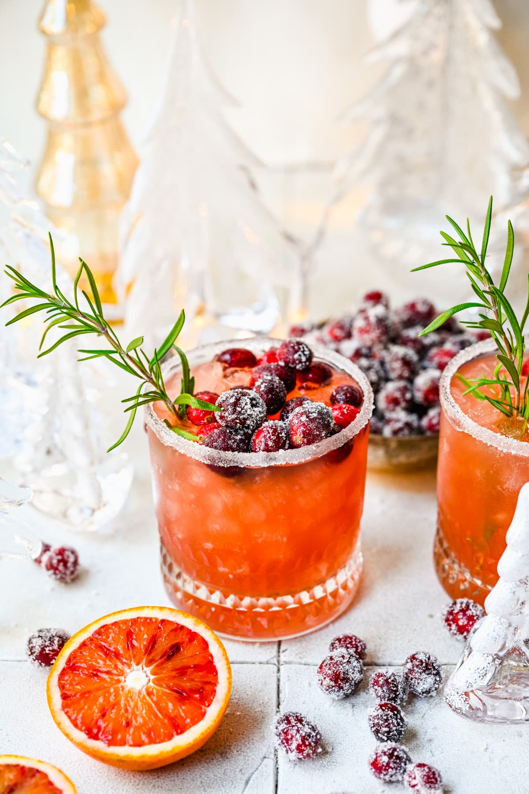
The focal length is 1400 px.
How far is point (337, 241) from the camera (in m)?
0.820
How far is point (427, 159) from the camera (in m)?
0.765
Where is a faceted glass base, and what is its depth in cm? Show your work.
Position in the image: (264, 608)
Edge pixels: (175, 603), (350, 603)
Span in pixels = 350 − 175 = 175 px
Physical span ≈ 6.8 cm
Distance = focal length × physical span / span in pixels = 1400 × 6.8 / 175 = 54.4 cm
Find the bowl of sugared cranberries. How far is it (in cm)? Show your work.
Position in the image: (396, 372)
Edge pixels: (372, 290), (421, 466)
Span in pixels = √((421 − 372)² + (466 − 290)²) = 183 px
Physical span ≈ 8.0 cm
Distance = focal length × physical span / span in pixels = 1400 × 8.0 / 183 = 61.2 cm
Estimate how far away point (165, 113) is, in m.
0.667
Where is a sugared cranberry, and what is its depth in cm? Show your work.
Position in the image: (297, 736)
Edge pixels: (279, 716), (315, 754)
Span in pixels = √((315 − 279)² + (754 − 716)²) = 52 px
Physical span ≈ 1.8 cm
Distance = focal length × physical span / span in pixels = 1400 × 1.8 / 52 = 48.5 cm
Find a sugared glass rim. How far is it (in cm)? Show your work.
Position in the image: (254, 456)
Edge pixels: (146, 417), (373, 403)
Span in pixels = √((373 − 146)² + (417 − 403)²) = 227 px
Physical span ≈ 8.3 cm
Distance = focal length × physical span / span in pixels = 1400 × 8.3 / 227 = 51.2 cm
